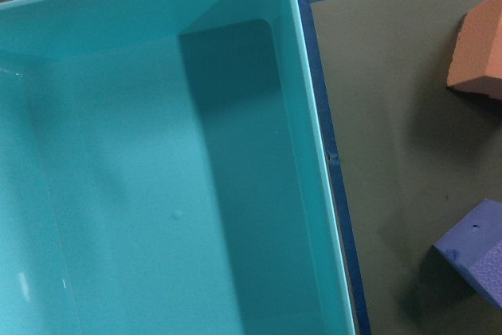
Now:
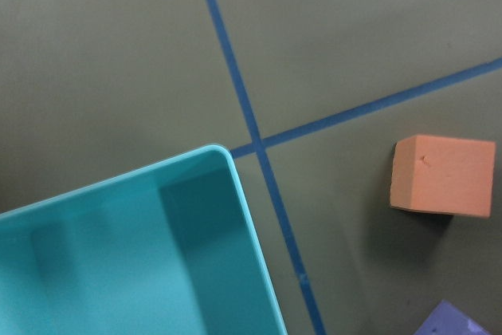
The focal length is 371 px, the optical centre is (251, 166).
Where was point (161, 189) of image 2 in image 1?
[181, 36]
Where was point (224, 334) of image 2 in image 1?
[237, 211]
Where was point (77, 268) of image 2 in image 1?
[75, 120]
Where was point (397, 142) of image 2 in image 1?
[467, 12]
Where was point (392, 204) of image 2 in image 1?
[450, 84]
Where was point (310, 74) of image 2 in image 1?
out of view
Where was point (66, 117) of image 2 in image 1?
out of view
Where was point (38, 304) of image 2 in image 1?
[27, 154]
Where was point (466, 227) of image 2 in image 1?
out of view
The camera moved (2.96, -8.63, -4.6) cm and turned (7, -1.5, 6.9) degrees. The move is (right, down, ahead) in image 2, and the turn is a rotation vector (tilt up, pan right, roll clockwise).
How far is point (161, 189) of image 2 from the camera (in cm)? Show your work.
Match in image 1: (181, 36)
Lens distortion: small
Without the rotation = (181, 36) rotated by (-7, 1.5, -6.9) degrees = (181, 94)
Parallax in y = 94 − 189 = -95 px
Pixels from centre = 94 − 166 = -72 px
Depth = (focal length × move down − pixels from centre × move ahead) ÷ parallax = (371 × (-8.63) − (-72) × (-4.6)) ÷ (-95) = (-3201.73 − 331.2) ÷ (-95) = -3532.93 ÷ (-95) = 37.2 cm
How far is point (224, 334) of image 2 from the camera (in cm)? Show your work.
Match in image 1: (237, 211)
Lens distortion: small
Without the rotation = (237, 211) rotated by (-7, 1.5, -6.9) degrees = (255, 259)
Parallax in y = 259 − 334 = -75 px
Pixels from centre = 259 − 166 = 93 px
Depth = (focal length × move down − pixels from centre × move ahead) ÷ parallax = (371 × (-8.63) − 93 × (-4.6)) ÷ (-75) = (-3201.73 − (-427.8)) ÷ (-75) = -2773.93 ÷ (-75) = 37.0 cm
